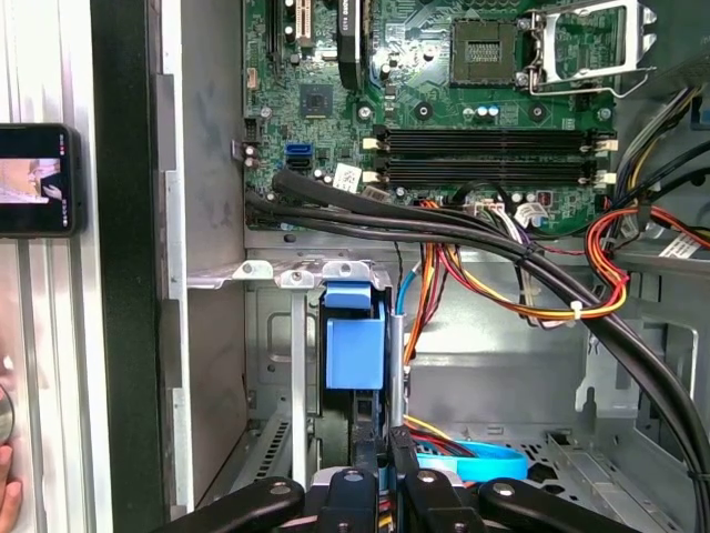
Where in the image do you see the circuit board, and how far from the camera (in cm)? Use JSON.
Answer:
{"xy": [444, 88], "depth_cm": 28.9}

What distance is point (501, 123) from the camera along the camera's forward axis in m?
0.289

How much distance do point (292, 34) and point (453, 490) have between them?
282 millimetres

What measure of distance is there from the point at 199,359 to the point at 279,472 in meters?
0.077

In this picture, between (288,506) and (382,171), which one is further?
(382,171)

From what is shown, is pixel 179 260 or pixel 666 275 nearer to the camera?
pixel 179 260

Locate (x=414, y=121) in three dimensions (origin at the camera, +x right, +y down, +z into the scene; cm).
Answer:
(3.9, -9.9, 29.1)

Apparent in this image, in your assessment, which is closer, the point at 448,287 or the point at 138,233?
the point at 138,233

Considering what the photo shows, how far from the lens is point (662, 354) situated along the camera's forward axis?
30.3 centimetres

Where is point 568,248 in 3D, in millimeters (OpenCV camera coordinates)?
(145, -16, 297)

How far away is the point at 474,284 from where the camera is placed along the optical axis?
0.759ft

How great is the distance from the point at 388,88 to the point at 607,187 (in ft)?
0.525

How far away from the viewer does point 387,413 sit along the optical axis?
17.5 centimetres

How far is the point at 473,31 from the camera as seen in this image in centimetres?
28.4

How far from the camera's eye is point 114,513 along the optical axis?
0.153 meters

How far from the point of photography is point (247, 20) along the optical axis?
29.0 centimetres

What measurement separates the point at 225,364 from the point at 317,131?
16.2cm

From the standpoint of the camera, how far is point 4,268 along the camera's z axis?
0.328 meters
